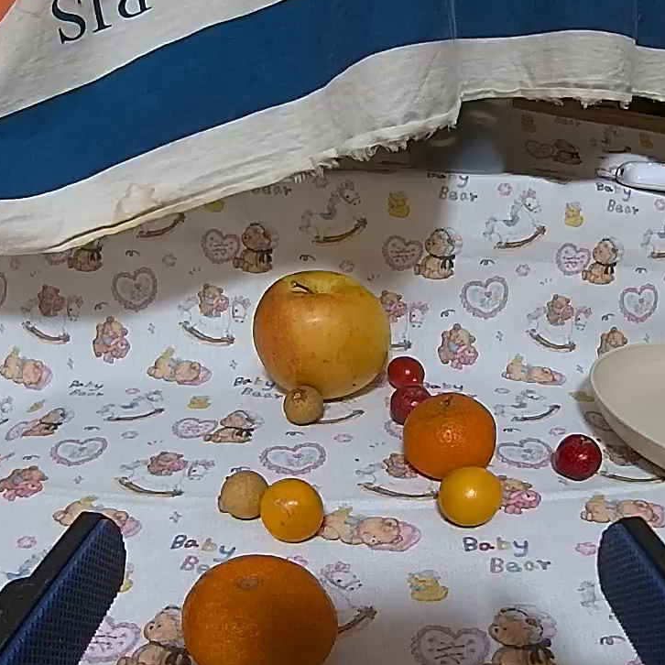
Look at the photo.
Operator: Along a one-metre shelf, which could you line up more of, end to end: the large orange @ column 260, row 622 or the large yellow apple @ column 321, row 332?
Robot: the large orange
Operator: If a grayscale depth render shows close things white and distant things black, which would be blacker, the large orange @ column 260, row 622 or the large yellow apple @ column 321, row 332?
Robot: the large yellow apple
Operator: Discarding the one that sits higher in the picture, which of the large yellow apple @ column 321, row 332 or the large orange @ column 260, row 622 is kept?
Robot: the large orange
Operator: Rotate this image 180 degrees: would the large orange @ column 260, row 622 then appear higher than the large yellow apple @ column 321, row 332?
Robot: yes
